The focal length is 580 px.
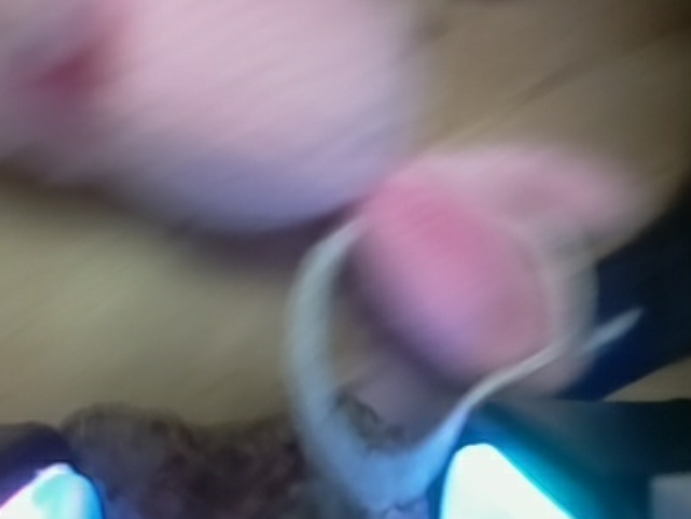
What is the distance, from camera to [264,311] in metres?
0.074

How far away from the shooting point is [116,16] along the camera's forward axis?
0.125 ft

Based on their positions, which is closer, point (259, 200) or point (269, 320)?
point (259, 200)

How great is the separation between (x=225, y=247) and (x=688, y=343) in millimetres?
57

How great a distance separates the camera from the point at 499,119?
0.077m

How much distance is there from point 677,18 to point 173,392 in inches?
3.29

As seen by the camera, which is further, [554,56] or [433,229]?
[554,56]

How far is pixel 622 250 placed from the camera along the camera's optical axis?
0.247ft

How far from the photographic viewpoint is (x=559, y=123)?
0.079 meters

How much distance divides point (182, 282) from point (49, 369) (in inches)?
0.80

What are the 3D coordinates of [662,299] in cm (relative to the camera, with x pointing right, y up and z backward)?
(3.7, -0.5, -7.2)

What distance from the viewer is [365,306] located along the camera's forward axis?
76 millimetres

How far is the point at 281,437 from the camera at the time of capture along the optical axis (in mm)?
67

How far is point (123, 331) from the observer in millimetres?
70

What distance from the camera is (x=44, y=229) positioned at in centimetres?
6.8

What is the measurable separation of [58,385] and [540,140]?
69 mm

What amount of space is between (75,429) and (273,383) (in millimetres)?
26

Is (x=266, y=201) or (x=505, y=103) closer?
(x=266, y=201)

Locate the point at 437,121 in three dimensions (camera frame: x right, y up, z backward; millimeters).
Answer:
(11, 17, -74)

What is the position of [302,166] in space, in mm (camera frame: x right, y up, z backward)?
(-3, 8, -47)
